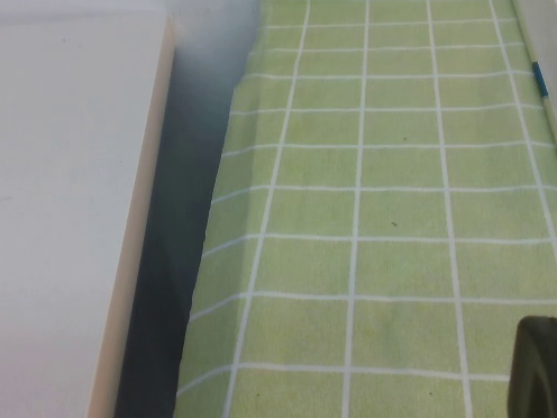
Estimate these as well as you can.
### Seen from the camera, which is farther off, the spot at pixel [308, 76] or the spot at pixel [304, 390]?
The spot at pixel [308, 76], by depth.

### depth of the spot at pixel [96, 207]
Use cm.
Approximately 40.6 centimeters.

### how far away is the spot at pixel [541, 156] from the camera in this shot
Use cm.
38.8 centimeters, roughly.

### What is the true 3D distance from the spot at pixel [96, 207] to the spot at pixel [45, 393] (cm)?
It comes to 12.6 centimeters.

